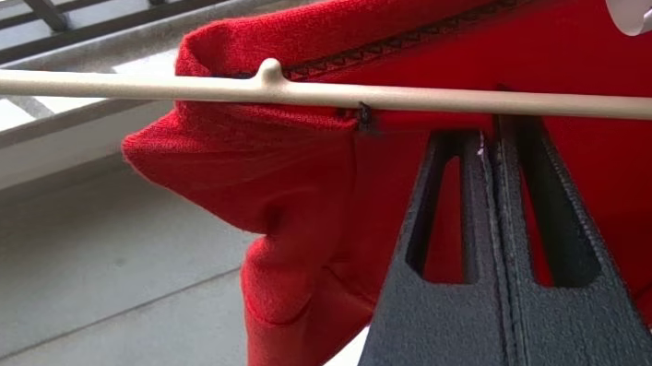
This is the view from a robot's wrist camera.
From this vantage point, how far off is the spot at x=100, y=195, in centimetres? ~118.7 centimetres
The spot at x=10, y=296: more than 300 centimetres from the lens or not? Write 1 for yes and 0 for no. 0
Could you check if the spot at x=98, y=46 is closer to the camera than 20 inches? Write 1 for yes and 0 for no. 0
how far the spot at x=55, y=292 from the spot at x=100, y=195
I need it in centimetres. ~18.0 centimetres
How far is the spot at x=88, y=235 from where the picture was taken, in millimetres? ~1172 millimetres
